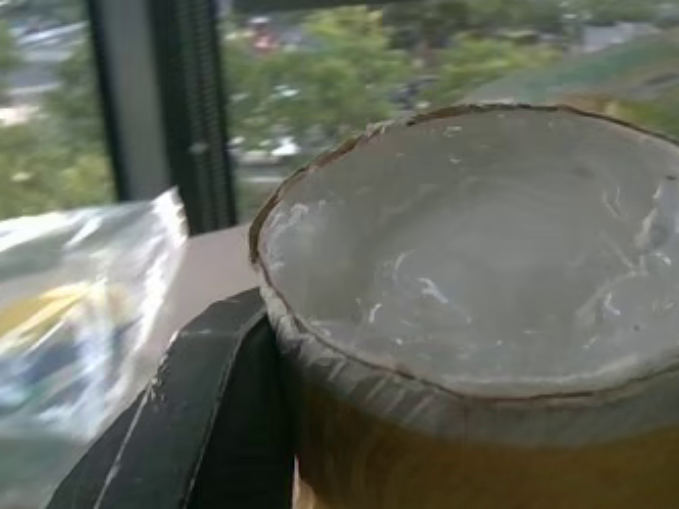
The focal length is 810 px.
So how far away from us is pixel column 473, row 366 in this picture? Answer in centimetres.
7.0
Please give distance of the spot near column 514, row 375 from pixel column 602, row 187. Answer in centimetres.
3.5
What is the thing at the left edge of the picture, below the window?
It is a shiny, see-through plastic bag with something yellow and blue showing in it.
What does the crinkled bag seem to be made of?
It seems to be made of clear plastic.
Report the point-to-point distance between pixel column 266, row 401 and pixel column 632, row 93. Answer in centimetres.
42.0
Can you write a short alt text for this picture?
A close-up of a round object with a scuffed grey top and a brownish-yellow side, next to a black gripper finger, with a window looking out on trees behind.
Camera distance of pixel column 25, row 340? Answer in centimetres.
32.5
